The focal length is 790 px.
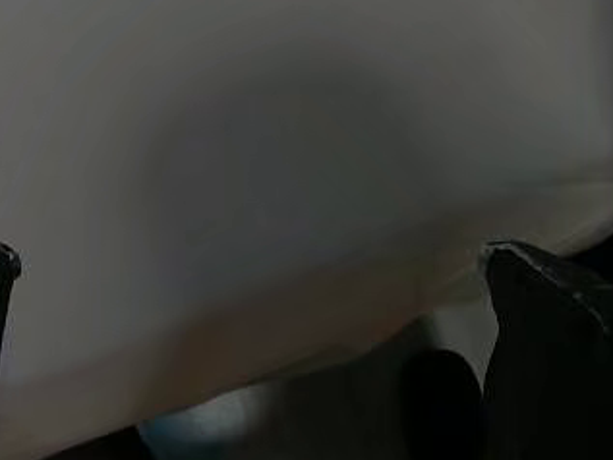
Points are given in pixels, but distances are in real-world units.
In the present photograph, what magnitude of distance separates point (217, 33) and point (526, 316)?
154 mm

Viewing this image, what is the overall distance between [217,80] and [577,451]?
16.1cm

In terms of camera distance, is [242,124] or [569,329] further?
[242,124]

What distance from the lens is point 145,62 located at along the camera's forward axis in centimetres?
22.2

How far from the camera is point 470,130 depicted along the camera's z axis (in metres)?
0.246

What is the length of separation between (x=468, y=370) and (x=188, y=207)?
51.0 centimetres

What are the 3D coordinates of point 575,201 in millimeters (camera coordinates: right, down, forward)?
(86, -10, 270)

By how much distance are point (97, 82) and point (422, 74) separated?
0.316 ft

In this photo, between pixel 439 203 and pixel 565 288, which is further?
pixel 439 203

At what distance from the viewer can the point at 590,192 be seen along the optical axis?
0.890 feet

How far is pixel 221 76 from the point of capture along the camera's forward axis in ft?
0.741

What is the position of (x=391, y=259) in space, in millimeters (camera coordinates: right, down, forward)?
(25, 9, 243)

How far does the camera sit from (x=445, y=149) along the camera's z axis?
24.3 cm

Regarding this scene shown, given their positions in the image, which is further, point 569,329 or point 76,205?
point 76,205

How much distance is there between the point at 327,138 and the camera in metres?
0.231

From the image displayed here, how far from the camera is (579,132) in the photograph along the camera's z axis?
0.860ft

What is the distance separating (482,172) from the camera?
0.817ft

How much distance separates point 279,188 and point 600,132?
4.32 inches

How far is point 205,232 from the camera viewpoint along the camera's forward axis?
0.733 ft

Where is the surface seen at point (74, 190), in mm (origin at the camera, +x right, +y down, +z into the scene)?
(-64, -11, 213)

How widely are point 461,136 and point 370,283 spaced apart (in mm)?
52
